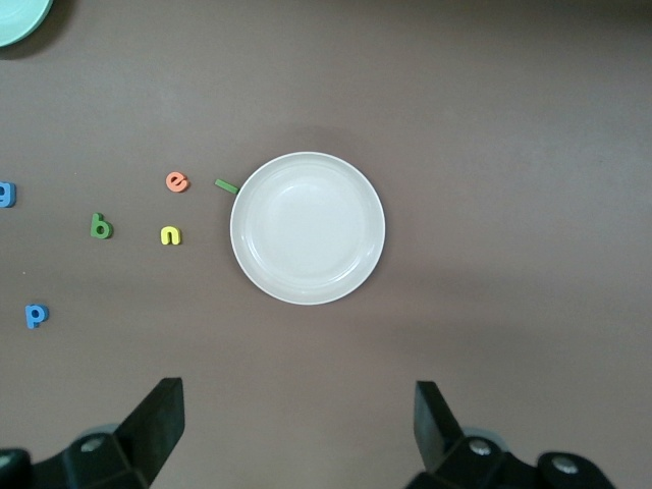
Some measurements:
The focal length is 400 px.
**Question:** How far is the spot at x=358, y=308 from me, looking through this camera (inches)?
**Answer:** I'd say 21.6 inches.

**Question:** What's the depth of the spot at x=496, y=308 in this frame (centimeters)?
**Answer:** About 55.1 centimeters from the camera.

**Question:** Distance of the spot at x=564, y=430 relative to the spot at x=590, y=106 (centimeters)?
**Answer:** Just about 46.2 centimeters.

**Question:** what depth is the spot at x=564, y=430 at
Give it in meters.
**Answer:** It's roughly 0.580 meters from the lens.

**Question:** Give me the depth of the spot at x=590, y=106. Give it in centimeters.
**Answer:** Close to 51.0 centimeters.

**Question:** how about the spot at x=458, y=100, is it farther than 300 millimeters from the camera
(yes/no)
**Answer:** Yes

